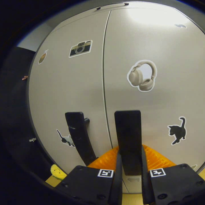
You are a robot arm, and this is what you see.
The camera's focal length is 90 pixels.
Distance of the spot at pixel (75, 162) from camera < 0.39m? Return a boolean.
True

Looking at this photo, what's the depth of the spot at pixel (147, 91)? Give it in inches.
4.4in.

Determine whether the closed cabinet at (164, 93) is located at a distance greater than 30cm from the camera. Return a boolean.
False

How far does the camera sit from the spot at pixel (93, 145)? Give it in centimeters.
15.4cm.

